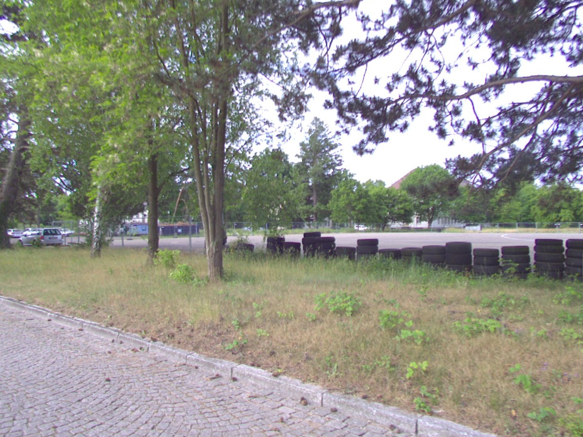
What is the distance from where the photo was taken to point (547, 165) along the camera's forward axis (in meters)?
8.74

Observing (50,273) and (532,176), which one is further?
(50,273)

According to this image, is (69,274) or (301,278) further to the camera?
(69,274)

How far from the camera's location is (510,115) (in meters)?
8.56

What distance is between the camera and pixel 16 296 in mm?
8958

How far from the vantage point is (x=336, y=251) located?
13512 millimetres

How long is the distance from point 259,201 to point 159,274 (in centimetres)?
417

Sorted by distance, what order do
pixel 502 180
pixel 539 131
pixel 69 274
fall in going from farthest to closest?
pixel 69 274 → pixel 502 180 → pixel 539 131

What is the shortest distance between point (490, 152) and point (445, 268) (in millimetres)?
2884

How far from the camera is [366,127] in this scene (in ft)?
32.4

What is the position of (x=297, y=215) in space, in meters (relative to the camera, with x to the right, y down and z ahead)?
(0.20, -0.11, 14.14)

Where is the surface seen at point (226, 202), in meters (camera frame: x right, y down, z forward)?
(-1.50, -0.36, 9.96)

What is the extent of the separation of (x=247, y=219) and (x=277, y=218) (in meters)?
1.55

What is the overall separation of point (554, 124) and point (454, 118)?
174 cm

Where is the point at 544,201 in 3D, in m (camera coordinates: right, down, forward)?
(4.80, -0.30, 8.47)

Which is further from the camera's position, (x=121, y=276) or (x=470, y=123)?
(x=121, y=276)

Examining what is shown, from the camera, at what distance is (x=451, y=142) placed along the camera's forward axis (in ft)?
31.7

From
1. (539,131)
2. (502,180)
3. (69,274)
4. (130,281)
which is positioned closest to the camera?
(539,131)

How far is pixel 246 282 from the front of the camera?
9.17 metres

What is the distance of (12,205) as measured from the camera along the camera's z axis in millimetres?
22887

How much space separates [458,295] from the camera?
7128 millimetres

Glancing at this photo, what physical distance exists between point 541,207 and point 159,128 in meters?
7.81

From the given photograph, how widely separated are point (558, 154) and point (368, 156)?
3.79 metres
